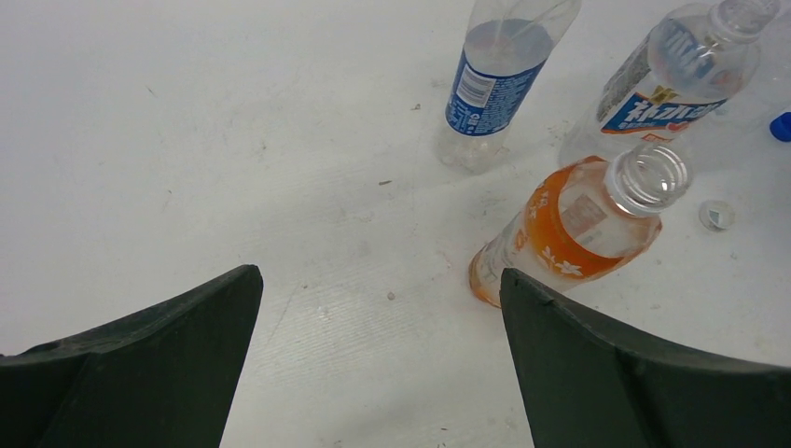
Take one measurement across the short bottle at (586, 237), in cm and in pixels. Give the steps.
Physical span: about 5.8 cm
Opposite edges: (554, 173), (604, 274)
Span in pixels = sqrt((604 - 554)^2 + (274 - 173)^2) = 113 px
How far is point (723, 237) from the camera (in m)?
0.394
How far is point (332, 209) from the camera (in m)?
0.381
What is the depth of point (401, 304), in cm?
35.7
